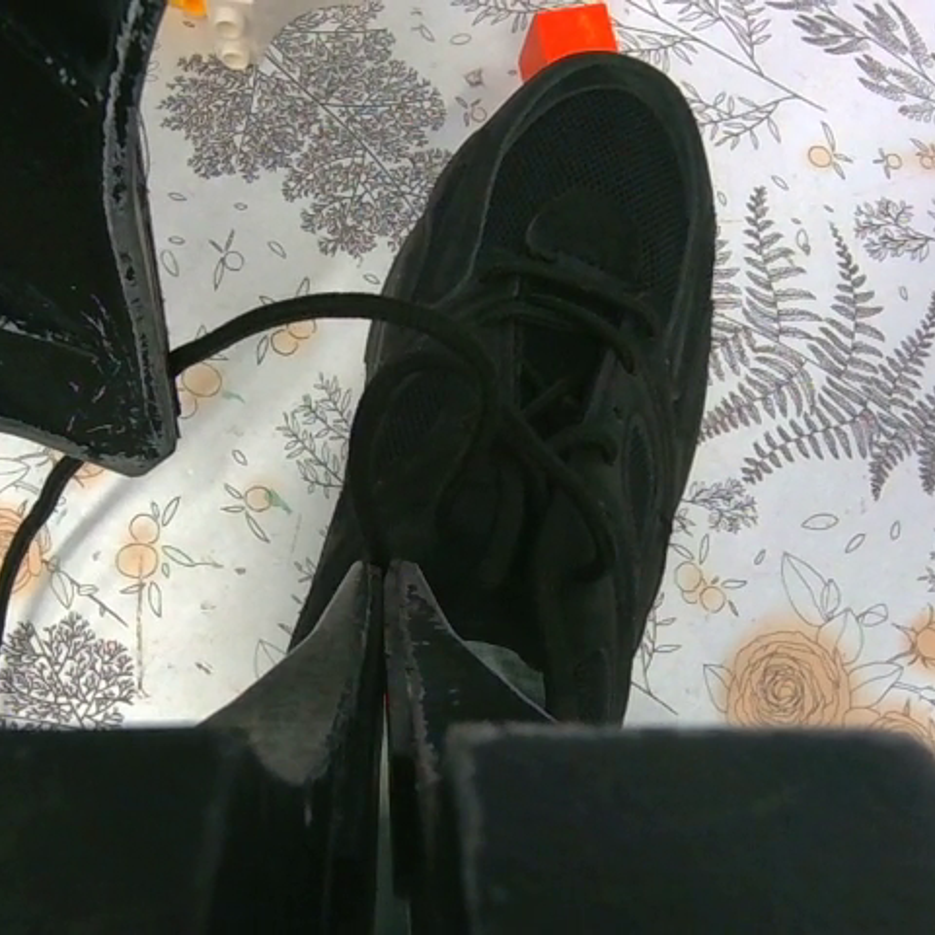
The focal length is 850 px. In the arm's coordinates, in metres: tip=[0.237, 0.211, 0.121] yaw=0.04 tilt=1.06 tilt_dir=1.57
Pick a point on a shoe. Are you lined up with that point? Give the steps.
Shoe: at (556, 258)
Spot straight below the gripper: (368, 602)
Error right in the image ≈ 0.044 m
Error up in the image ≈ 0.081 m
Image right, in the arm's axes = (cos(yaw), sin(yaw)) = (cos(0.04), sin(0.04)) = (0.999, 0.040)
Image up, in the arm's axes = (-sin(yaw), cos(yaw)) = (-0.040, 0.999)
Move = error right × image right + error up × image up = 0.044 × (0.999, 0.040) + 0.081 × (-0.040, 0.999) = (0.041, 0.083) m
Target = tip + move = (0.237, 0.211) + (0.041, 0.083) = (0.278, 0.294) m
Distance to move = √(0.041² + 0.083²) = 0.093 m
Lined up (within 0.02 m)? 0.093 ≥ 0.02, so no
